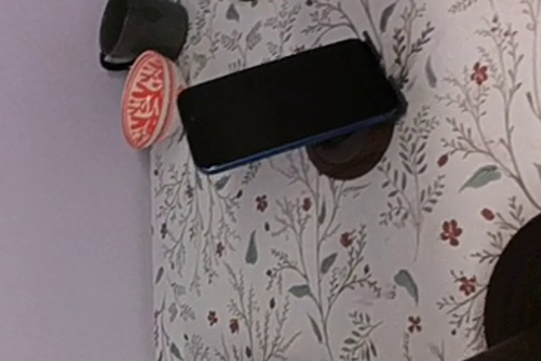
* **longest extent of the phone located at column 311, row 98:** 14.4 cm
